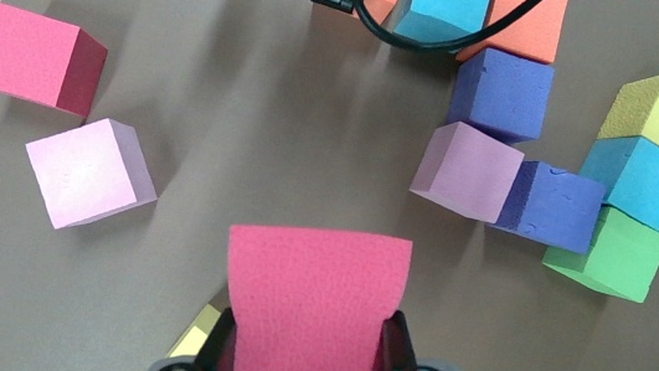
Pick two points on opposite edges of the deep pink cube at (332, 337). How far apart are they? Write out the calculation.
Actual size ~ 5.1 cm
Opposite edges: (236, 332), (408, 341)
Size in the image = sqrt((408 - 236)**2 + (341 - 332)**2) = 172 px
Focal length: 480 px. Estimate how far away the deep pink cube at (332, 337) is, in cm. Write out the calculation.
Depth = focal length * actual size / size in the image = 480 * 5.1 / 172 = 14.2 cm
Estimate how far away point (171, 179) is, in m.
0.403
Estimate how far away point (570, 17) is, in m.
0.447
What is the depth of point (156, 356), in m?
0.399
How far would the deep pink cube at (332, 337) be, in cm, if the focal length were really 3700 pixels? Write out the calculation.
Depth = focal length * actual size / size in the image = 3700 * 5.1 / 172 = 109.7 cm
